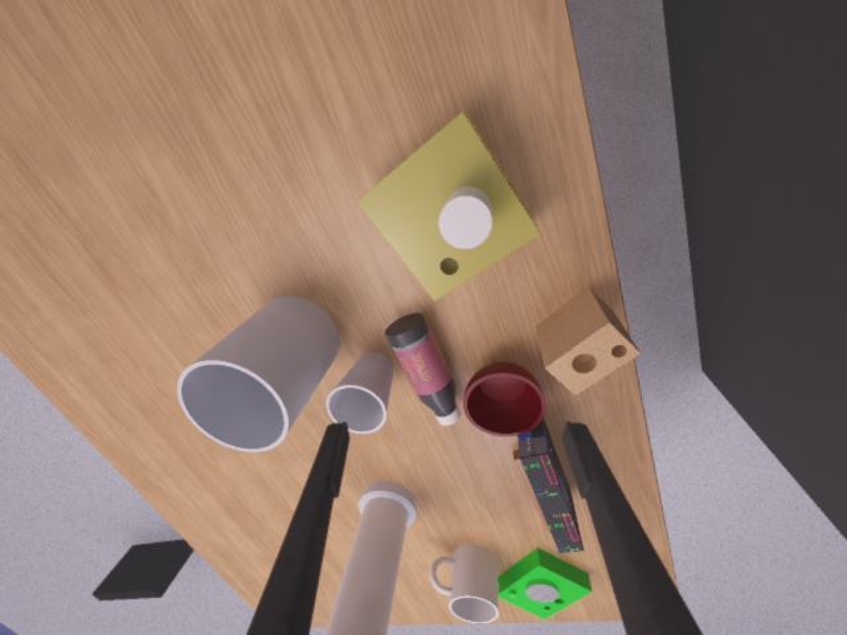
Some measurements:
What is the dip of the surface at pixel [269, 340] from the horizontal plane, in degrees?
around 90°

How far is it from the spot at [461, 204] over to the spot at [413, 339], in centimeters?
around 17 cm

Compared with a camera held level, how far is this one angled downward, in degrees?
around 61°

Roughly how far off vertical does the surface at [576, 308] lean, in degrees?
around 0°

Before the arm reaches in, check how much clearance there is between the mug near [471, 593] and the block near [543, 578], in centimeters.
around 2 cm

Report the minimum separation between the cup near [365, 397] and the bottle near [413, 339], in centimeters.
around 2 cm

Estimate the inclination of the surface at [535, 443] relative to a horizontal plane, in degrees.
around 90°

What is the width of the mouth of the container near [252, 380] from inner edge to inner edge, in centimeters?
around 10 cm

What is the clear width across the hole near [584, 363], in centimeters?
around 2 cm

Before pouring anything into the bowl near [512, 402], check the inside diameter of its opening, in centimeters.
around 8 cm

